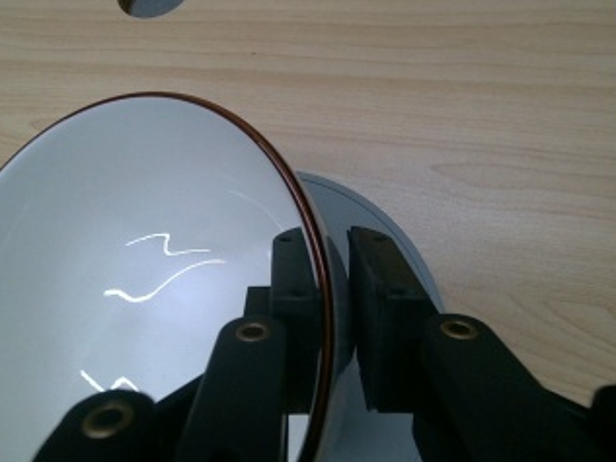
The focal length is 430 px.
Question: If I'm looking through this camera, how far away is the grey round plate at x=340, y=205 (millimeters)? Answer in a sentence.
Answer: Relative to the camera, the grey round plate at x=340, y=205 sits at a depth of 189 mm.

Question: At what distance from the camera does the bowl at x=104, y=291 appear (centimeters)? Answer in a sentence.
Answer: The camera is separated from the bowl at x=104, y=291 by 17 cm.

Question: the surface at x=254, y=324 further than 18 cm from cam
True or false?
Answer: false

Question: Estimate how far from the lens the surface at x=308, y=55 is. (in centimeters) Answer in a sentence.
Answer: The surface at x=308, y=55 lies at roughly 22 cm from the camera.

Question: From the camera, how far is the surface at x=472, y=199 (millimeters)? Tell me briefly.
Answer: The surface at x=472, y=199 sits 193 mm from the camera.

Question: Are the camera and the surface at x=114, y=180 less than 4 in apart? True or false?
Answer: false

